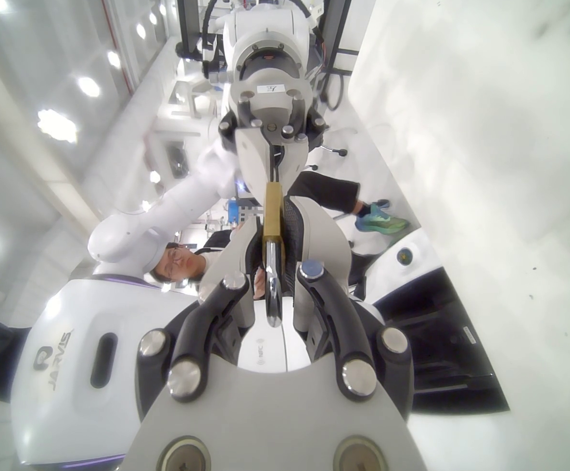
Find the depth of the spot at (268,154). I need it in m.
0.152
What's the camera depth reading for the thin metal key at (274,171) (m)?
0.155
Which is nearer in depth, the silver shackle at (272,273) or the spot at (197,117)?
silver shackle at (272,273)
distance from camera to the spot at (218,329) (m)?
0.076
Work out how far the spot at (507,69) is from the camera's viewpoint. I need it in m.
0.171
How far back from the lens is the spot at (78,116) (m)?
2.913
